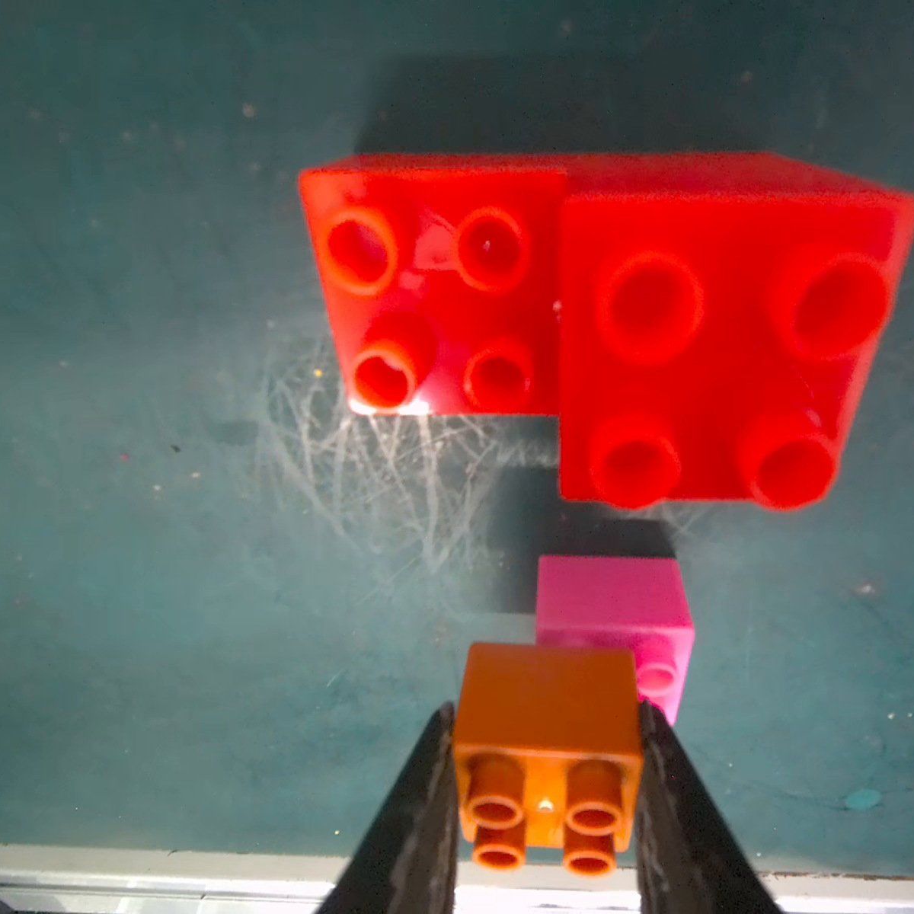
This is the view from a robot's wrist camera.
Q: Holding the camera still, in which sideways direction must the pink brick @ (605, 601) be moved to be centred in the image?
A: Left.
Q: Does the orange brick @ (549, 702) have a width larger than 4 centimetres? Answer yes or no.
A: No.
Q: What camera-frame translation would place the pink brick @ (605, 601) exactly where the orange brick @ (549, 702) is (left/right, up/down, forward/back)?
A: 1.2 centimetres to the left, 1.1 centimetres down, 1.9 centimetres back.
